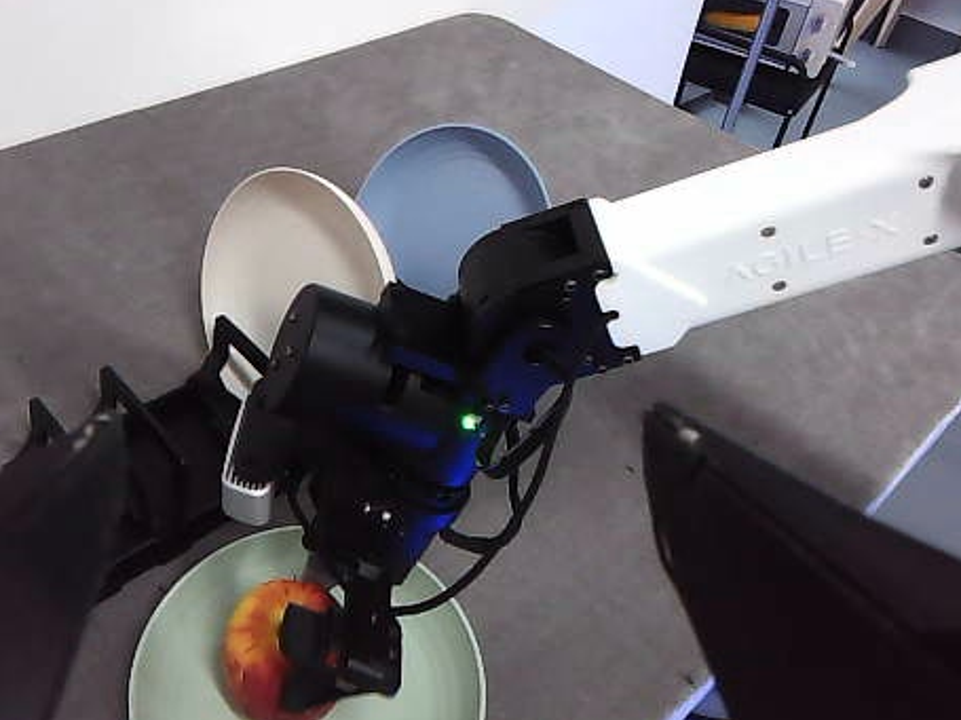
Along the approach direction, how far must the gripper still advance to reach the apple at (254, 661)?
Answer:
about 28.2 cm
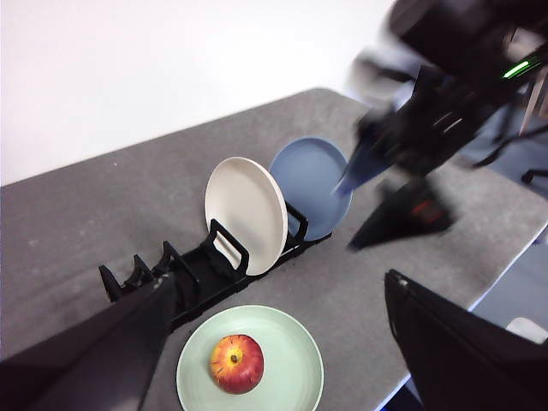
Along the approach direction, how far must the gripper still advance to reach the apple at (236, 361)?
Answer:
about 28.4 cm
